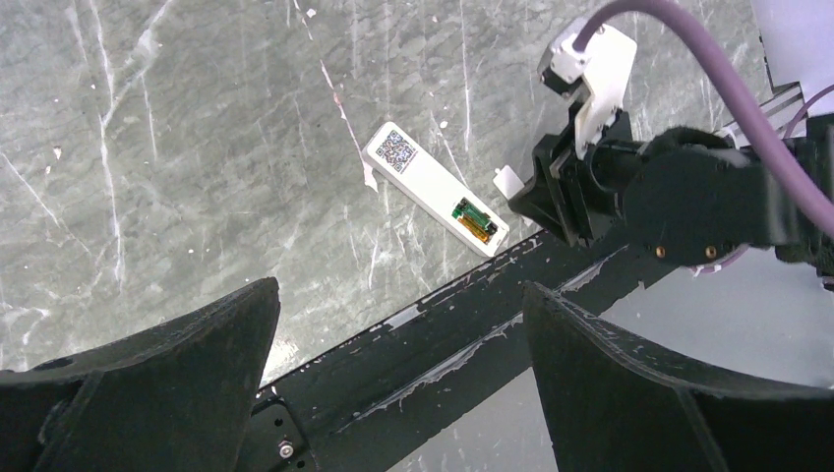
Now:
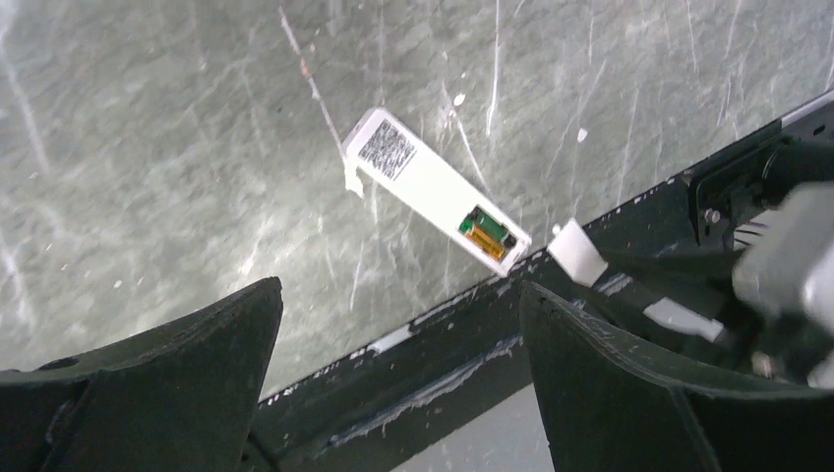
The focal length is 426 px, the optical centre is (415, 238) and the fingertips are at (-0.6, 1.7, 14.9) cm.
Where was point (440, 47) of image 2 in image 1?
[427, 88]
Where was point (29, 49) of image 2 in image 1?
[160, 79]
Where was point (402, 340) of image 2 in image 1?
[412, 318]
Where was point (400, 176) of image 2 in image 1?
[406, 170]
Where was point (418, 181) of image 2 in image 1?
[419, 176]
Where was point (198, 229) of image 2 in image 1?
[255, 210]
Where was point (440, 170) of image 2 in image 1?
[434, 168]
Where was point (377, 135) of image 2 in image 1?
[388, 139]
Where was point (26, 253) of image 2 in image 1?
[129, 221]
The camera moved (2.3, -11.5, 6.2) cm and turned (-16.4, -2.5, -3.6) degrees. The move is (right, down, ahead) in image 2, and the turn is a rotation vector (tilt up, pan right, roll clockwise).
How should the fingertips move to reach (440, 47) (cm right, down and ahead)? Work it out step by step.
In image 1: (427, 88)
Lens distortion: small
Without the rotation = (427, 88) rotated by (16.4, 2.5, 3.6) degrees = (464, -68)
Disparity in y = -68 − 47 = -115 px
Pixels from centre = -68 − 238 = -306 px
Depth = (focal length × move down − pixels from centre × move ahead) ÷ disparity = (426 × (-11.5) − (-306) × 6.2) ÷ (-115) = (-4899 − (-1897.2)) ÷ (-115) = -3001.8 ÷ (-115) = 26.1 cm
Right of the camera = (x − centre x) × depth ÷ focal length = (440 − 415) × 26.1 ÷ 426 = 1.5 cm
Down from the camera = (y − centre y) × depth ÷ focal length = (47 − 238) × 26.1 ÷ 426 = -11.7 cm
From the fingertips = (right, down, depth) − fingertips = (1.5, -11.7, 26.1) − (-0.6, 1.7, 14.9) = (2.1, -13.4, 11.2) cm
Between the fingers? no
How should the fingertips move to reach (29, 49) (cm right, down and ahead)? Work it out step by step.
In image 1: (160, 79)
Lens distortion: small
Without the rotation = (160, 79) rotated by (16.4, 2.5, 3.6) degrees = (159, -93)
Disparity in y = -93 − 49 = -142 px
Pixels from centre = -93 − 238 = -331 px
Depth = (focal length × move down − pixels from centre × move ahead) ÷ disparity = (426 × (-11.5) − (-331) × 6.2) ÷ (-142) = (-4899 − (-2052.2)) ÷ (-142) = -2846.8 ÷ (-142) = 20.0 cm
Right of the camera ≈ -18.4 cm
Down from the camera ≈ -9.0 cm
From the fingertips = (right, down, depth) − fingertips = (-18.4, -9.0, 20.0) − (-0.6, 1.7, 14.9) = (-17.8, -10.7, 5.1) cm
Between the fingers? no
